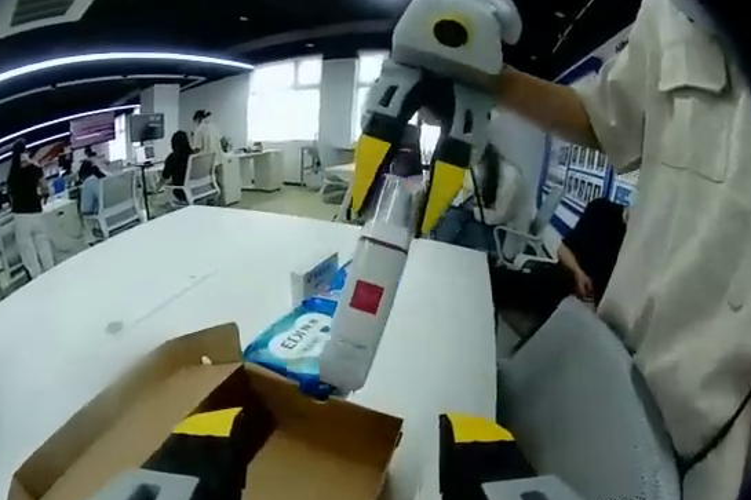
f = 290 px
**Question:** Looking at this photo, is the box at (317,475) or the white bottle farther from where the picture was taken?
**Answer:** the box

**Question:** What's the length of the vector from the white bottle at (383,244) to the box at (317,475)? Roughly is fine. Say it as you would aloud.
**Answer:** twenty-three centimetres

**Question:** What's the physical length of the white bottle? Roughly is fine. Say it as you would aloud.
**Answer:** twelve centimetres

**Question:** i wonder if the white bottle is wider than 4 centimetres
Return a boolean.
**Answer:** false

